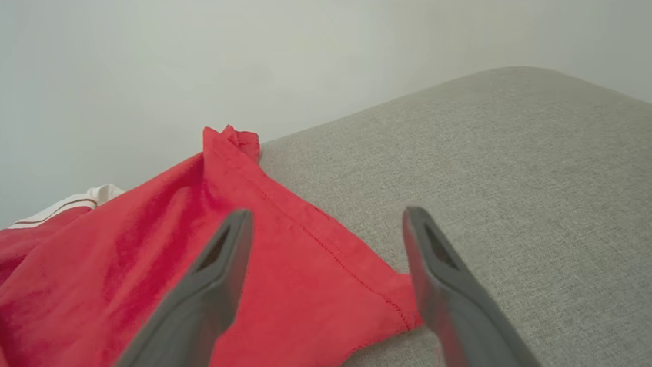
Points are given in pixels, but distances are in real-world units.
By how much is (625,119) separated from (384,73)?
35.8 centimetres

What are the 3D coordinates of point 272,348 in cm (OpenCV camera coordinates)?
(-2.6, 8.1, 18.0)

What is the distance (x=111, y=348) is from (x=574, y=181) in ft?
0.952

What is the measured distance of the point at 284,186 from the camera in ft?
1.038

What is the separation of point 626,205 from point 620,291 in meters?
0.067

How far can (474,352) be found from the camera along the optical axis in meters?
0.065

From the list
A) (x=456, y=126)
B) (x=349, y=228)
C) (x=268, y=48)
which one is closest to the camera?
(x=349, y=228)

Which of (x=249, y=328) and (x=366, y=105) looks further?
(x=366, y=105)

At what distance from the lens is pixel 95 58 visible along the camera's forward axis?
1.719ft

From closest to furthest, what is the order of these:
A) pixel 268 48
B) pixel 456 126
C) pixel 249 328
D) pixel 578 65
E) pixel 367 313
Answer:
pixel 367 313
pixel 249 328
pixel 456 126
pixel 268 48
pixel 578 65

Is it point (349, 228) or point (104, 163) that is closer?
point (349, 228)

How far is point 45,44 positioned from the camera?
50.7 centimetres

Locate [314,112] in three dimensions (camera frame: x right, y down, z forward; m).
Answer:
(-0.017, -0.110, 0.599)

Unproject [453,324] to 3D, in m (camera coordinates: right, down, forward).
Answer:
(0.026, 0.028, 0.072)

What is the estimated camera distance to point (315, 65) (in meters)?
0.568

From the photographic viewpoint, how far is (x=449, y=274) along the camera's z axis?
82 millimetres

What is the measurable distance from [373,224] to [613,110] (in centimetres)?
23.0

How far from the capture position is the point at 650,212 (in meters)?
0.193

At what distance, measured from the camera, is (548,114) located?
0.310 m

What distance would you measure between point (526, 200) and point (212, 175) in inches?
9.25

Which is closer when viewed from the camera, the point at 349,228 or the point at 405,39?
the point at 349,228

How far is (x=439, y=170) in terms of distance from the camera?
0.276 m

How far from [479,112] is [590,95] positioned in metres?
0.102
